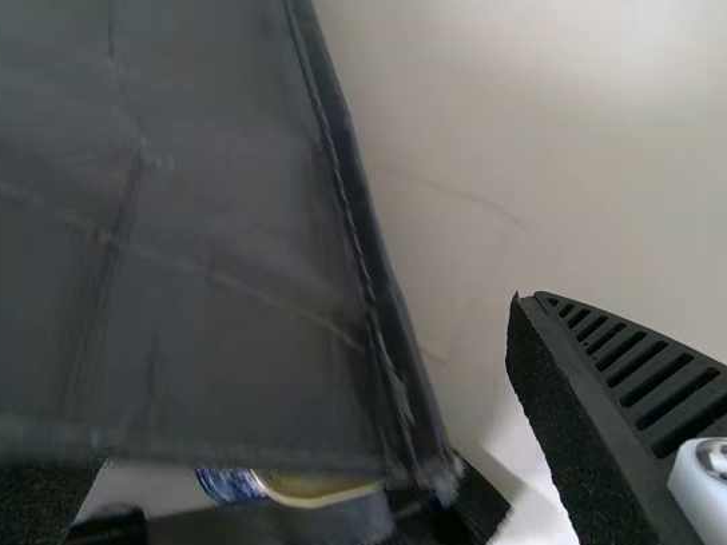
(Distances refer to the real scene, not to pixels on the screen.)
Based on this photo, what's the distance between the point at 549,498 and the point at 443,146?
118 millimeters
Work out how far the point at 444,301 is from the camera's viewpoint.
175 millimeters
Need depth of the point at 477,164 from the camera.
176 millimeters
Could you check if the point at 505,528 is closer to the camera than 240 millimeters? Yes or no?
yes
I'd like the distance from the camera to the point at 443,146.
185 millimeters
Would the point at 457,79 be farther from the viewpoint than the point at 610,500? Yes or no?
yes
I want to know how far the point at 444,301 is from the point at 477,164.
47 millimeters
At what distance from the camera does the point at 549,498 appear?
147 millimeters
